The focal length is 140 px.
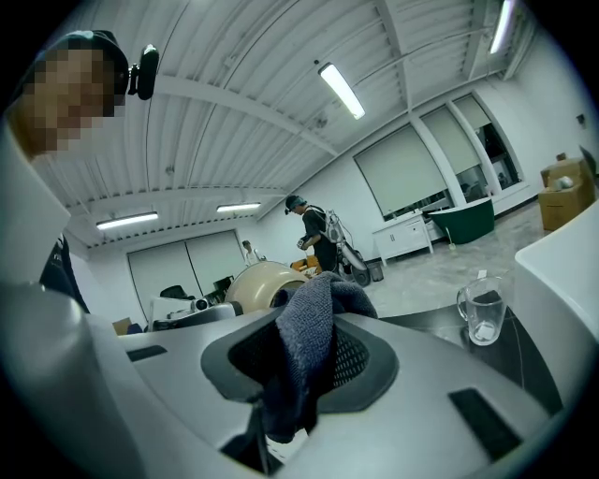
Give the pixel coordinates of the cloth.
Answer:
(313, 326)

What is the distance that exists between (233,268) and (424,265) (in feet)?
16.041

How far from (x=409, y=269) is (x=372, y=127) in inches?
114.90

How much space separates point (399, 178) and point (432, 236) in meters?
1.411

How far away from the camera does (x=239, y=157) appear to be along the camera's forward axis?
219.0 centimetres

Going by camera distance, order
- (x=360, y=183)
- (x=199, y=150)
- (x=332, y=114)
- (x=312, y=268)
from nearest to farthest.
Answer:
(x=199, y=150)
(x=332, y=114)
(x=360, y=183)
(x=312, y=268)

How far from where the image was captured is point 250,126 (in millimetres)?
1670

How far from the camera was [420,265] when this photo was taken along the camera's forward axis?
1867 millimetres

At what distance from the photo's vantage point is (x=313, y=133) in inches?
88.84

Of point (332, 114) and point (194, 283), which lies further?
point (194, 283)

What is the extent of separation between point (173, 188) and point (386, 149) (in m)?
4.443

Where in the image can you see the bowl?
[261,281]

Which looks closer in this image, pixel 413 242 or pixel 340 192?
pixel 413 242

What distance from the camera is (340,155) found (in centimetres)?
319.1

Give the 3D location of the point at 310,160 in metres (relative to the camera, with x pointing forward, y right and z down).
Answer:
(3.197, 0.226, -1.916)

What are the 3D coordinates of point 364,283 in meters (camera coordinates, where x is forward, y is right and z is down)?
(2.160, 1.047, 0.748)

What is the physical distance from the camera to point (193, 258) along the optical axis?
354.9cm

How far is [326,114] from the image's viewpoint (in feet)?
5.299

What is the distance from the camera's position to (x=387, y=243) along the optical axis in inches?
99.48
